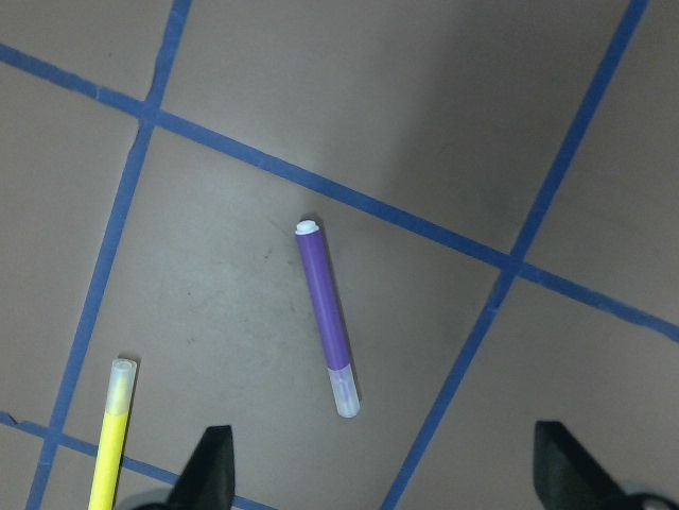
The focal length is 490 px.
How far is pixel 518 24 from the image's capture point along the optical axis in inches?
11.04

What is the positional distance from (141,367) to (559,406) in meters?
0.289

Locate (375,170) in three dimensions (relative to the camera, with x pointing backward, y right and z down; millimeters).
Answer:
(-302, 20, -53)

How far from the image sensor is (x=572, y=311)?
0.324m

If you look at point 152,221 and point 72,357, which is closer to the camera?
point 152,221

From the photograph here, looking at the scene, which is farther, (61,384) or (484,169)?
(61,384)

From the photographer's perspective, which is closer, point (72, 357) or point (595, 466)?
point (595, 466)

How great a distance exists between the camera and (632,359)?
1.089ft

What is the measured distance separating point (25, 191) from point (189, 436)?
194mm

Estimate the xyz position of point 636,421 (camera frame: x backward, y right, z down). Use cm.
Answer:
(-34.4, 20.6, 11.5)

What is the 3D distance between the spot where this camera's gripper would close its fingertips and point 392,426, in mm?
197

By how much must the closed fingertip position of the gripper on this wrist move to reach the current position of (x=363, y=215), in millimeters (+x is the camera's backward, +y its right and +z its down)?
(-148, 1, -84)

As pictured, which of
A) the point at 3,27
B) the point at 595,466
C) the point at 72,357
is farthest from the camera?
the point at 72,357

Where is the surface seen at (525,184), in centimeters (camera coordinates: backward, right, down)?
(-30.3, 11.3, -4.5)

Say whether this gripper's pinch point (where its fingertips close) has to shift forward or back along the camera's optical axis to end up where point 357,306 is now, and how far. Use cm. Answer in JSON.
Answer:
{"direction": "forward", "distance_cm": 16.3}

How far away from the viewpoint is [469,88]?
0.948ft

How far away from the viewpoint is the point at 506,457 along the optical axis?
0.352m

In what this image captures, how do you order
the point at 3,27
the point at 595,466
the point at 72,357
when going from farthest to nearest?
the point at 72,357
the point at 3,27
the point at 595,466

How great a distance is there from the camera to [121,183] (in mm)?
305

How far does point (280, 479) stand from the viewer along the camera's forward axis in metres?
0.358

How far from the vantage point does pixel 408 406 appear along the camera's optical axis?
34.2 centimetres

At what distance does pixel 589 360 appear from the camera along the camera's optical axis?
13.09 inches

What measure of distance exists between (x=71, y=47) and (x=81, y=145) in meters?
0.056

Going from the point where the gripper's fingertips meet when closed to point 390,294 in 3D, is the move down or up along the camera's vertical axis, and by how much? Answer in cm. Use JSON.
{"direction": "up", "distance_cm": 3.3}

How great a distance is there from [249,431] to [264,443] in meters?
0.014

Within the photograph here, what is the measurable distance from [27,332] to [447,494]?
0.315 m

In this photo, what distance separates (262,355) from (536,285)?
187 millimetres
